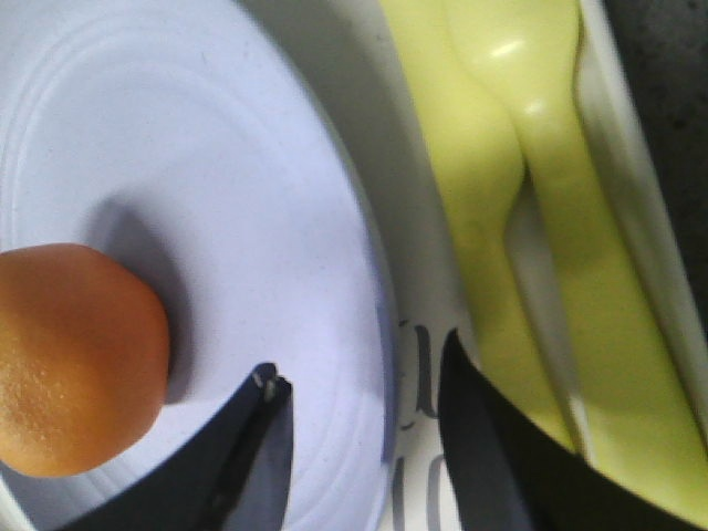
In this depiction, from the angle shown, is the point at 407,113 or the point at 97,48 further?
the point at 97,48

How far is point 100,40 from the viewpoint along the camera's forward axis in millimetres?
191

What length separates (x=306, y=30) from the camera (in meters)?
0.149

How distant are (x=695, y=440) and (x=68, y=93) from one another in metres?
0.223

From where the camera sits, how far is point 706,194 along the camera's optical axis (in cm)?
10.9

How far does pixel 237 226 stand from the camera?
176 mm

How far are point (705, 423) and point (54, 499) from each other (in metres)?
0.233

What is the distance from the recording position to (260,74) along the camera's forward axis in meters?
0.159

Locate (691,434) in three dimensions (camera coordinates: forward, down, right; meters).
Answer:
(0.111, 0.037, 0.069)

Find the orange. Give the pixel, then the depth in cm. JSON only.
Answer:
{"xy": [73, 360], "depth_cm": 15.6}

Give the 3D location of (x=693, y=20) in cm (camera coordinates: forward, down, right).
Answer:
(10.6, -4.5, 6.6)

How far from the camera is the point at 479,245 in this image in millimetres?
129

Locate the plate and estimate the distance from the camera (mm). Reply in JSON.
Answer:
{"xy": [253, 221], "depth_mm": 171}

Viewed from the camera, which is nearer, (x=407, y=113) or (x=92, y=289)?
(x=407, y=113)

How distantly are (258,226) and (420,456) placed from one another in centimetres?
8.3

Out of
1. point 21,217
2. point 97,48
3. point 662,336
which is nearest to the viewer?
point 662,336

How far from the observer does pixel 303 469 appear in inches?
6.95

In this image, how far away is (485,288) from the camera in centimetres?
13.1

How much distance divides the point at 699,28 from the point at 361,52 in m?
0.074
